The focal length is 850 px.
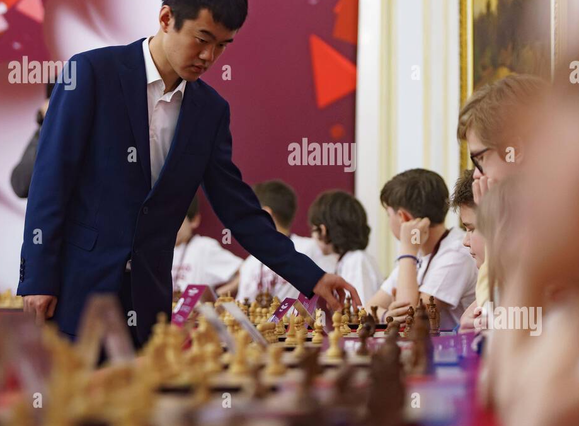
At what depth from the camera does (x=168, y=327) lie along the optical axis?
211 cm

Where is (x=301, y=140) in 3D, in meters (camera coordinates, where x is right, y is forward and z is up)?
(0.11, 7.60, 0.65)

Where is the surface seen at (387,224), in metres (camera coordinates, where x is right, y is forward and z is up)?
(0.83, 7.22, -0.09)

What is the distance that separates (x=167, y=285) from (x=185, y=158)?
1.29 ft

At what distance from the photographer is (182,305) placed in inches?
110

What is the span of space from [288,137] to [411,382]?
19.7 feet

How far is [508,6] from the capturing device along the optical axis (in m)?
5.54

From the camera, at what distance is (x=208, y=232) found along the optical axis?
7.61 meters

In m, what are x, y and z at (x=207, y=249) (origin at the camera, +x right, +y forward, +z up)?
(-0.64, 6.72, -0.29)

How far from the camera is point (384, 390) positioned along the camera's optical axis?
1363 millimetres

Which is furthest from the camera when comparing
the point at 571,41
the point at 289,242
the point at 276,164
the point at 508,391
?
the point at 276,164

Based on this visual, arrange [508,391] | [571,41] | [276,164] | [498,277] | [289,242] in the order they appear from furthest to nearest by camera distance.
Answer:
[276,164], [289,242], [498,277], [508,391], [571,41]

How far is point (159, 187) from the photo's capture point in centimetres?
249

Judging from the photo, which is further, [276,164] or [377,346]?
[276,164]

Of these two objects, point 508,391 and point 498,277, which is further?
point 498,277

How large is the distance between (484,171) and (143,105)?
43.1 inches

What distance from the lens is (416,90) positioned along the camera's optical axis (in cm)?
687

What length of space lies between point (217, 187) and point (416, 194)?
141 cm

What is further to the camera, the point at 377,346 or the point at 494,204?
the point at 377,346

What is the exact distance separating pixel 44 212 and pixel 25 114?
5.59 metres

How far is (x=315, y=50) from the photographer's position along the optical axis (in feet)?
24.8

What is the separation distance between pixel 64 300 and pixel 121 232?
0.25 metres

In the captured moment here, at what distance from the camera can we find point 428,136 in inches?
265
